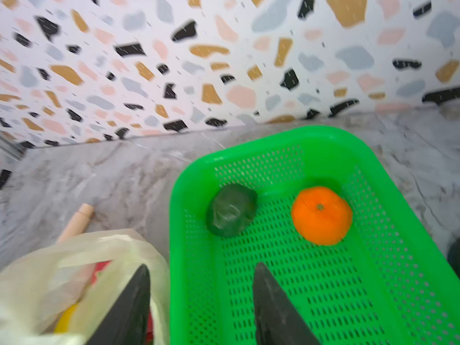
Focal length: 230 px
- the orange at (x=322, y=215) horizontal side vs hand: Right
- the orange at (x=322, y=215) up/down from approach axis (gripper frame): 11.8 centimetres down
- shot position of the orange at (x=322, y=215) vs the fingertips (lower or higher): Higher
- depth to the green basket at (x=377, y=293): 27.6 centimetres
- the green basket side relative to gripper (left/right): Right
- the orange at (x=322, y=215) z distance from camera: 29.1 centimetres
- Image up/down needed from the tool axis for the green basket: Down
